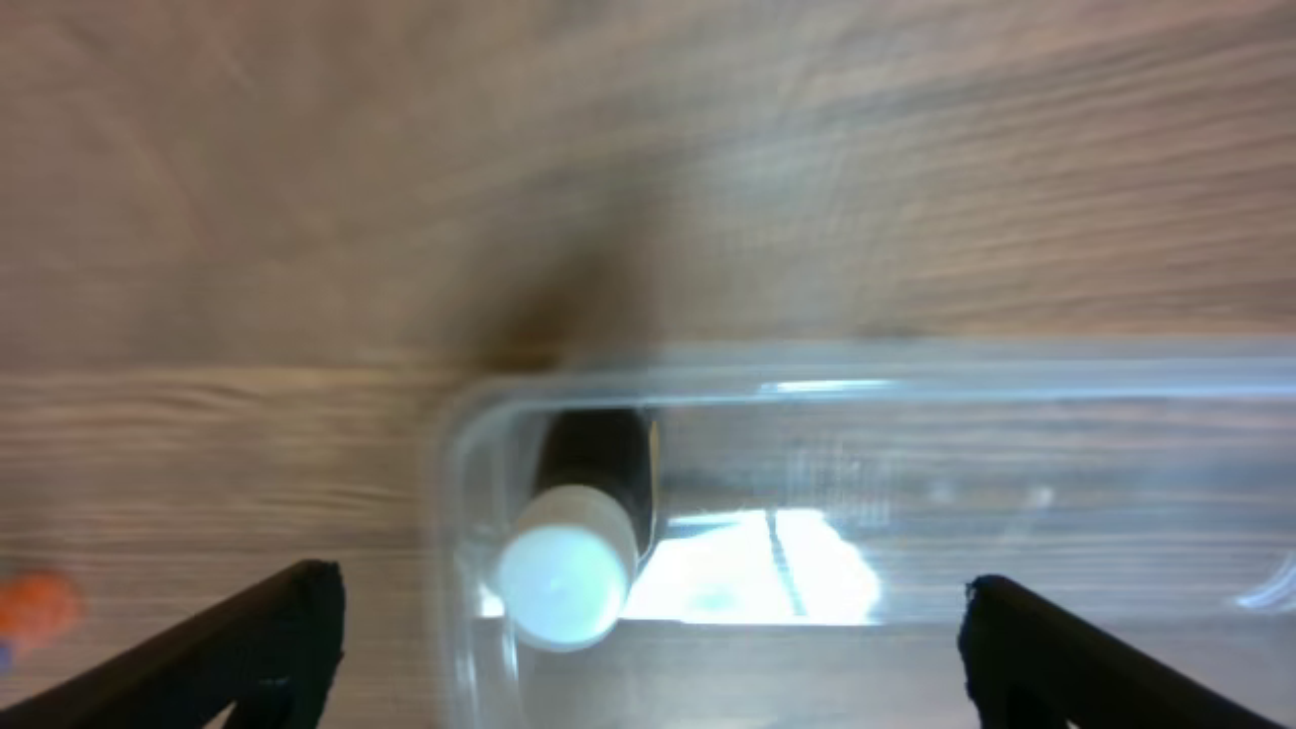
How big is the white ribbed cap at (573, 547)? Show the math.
Physical size ≈ 3.5 cm
Opposite edges: (537, 647), (594, 491)
Size in the image = √((594 - 537)² + (647 - 491)²) = 166 px
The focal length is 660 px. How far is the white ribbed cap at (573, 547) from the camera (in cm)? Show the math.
Distance = focal length × physical size / size in the image = 660 × 3.5 / 166 = 13.9 cm
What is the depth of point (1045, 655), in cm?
7.5
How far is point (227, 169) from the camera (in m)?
0.235
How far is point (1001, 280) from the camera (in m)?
0.236
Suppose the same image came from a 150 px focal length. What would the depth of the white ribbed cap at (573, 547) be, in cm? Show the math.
Distance = focal length × physical size / size in the image = 150 × 3.5 / 166 = 3.2 cm
